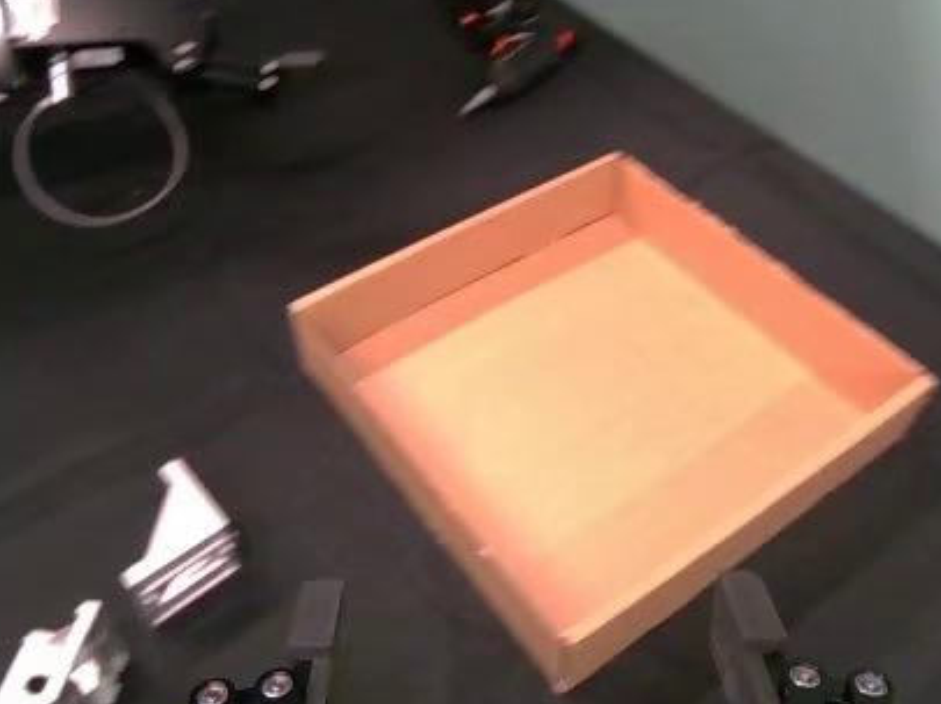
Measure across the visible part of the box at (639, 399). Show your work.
Physical span ≈ 20.6 cm
Opposite edges: (491, 209), (756, 550)
Span in the image = √((756 − 491)² + (550 − 209)²) = 432 px
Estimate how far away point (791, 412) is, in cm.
42.2
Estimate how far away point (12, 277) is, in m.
0.49
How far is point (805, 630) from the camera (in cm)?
34.7
